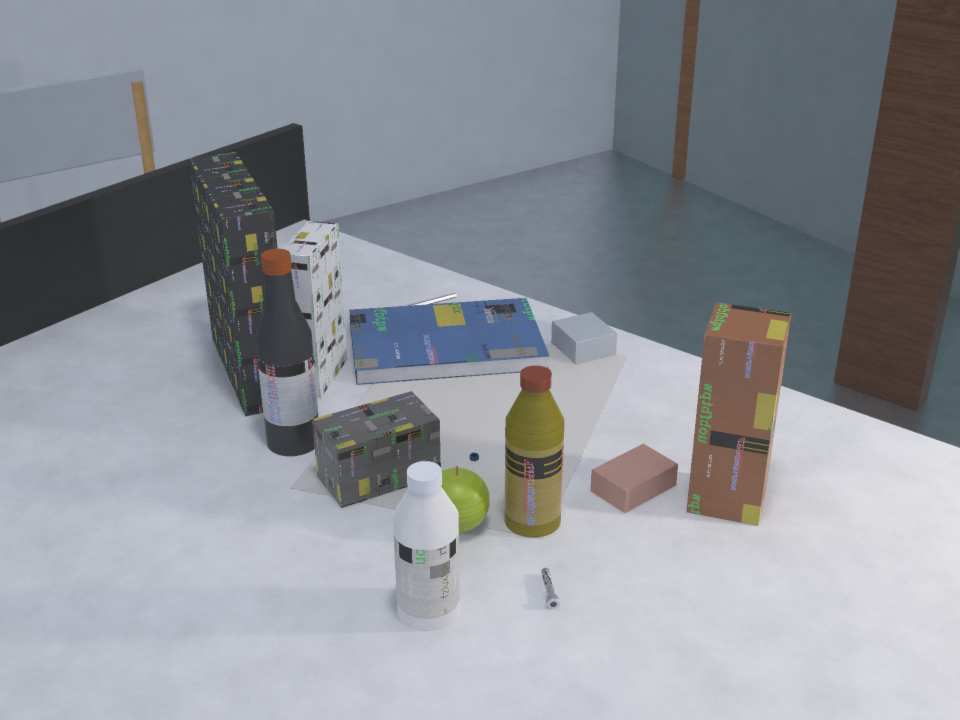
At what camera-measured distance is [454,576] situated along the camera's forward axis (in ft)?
3.48

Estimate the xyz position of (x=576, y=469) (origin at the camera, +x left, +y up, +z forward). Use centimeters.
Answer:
(-10.5, -11.9, 129.3)

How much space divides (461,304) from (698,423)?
0.50 metres

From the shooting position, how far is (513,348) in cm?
148.5

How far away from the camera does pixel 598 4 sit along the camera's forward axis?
4475mm

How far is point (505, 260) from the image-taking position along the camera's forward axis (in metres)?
3.89

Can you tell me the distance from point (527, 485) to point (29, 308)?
0.77m

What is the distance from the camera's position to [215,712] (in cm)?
98.8

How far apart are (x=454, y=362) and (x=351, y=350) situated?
153 mm

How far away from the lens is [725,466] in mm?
1184

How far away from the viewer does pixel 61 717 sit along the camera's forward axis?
984 millimetres

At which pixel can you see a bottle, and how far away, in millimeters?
(534, 457), 1141 millimeters

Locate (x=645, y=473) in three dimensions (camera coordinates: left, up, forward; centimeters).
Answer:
(-17.2, -11.8, 123.6)

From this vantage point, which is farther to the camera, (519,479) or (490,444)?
(490,444)

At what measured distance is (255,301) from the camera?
1325mm

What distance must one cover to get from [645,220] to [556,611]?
3204mm

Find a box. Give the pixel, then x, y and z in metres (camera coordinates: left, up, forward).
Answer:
(374, 446), at (0.108, -0.089, 1.217)

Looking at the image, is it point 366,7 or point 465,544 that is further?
point 366,7
